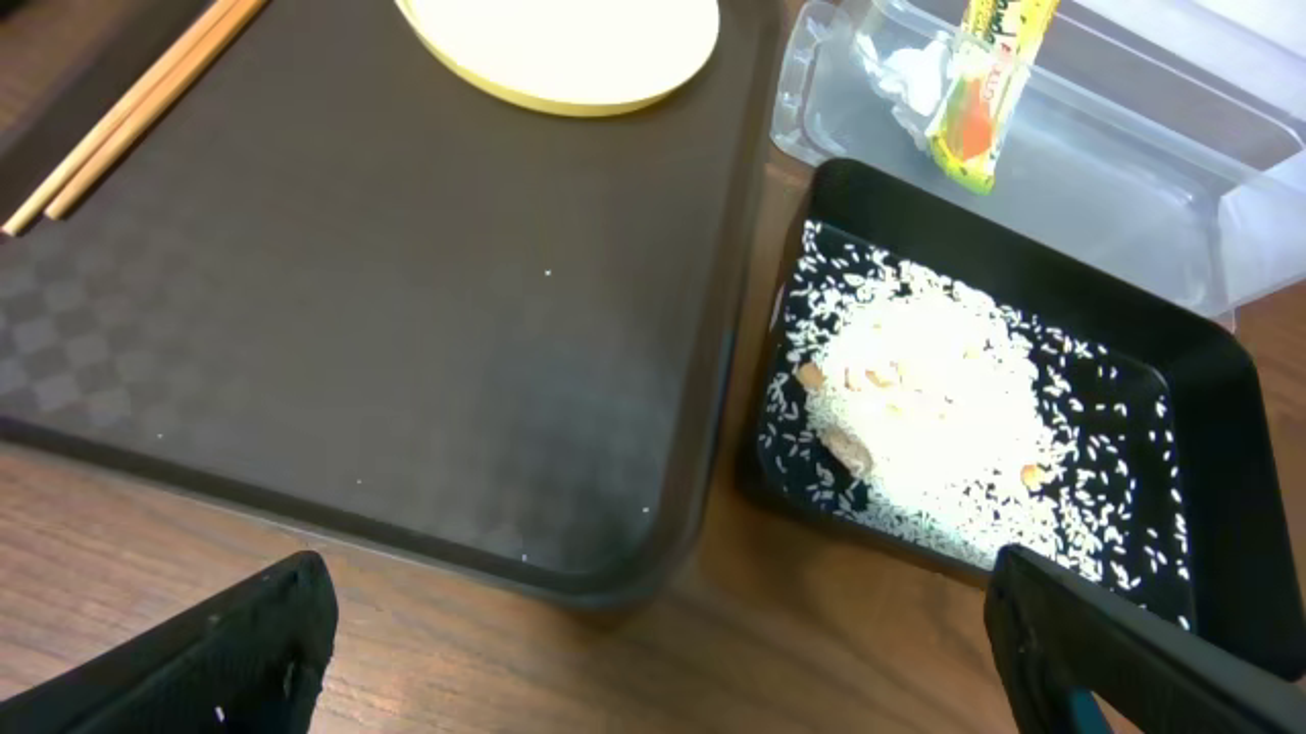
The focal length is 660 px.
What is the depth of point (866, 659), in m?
0.279
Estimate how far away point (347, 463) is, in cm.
25.3
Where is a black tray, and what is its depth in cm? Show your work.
Position in the image: (370, 317)
Endpoints: (84, 205), (734, 312)
Size in pixels = √((734 − 84)² + (312 − 205)²) = 659 px
Real size ≈ 28.0 cm
Depth = focal length × real size / size in pixels = 660 × 28.0 / 659 = 28.0 cm
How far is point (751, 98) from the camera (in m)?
0.392
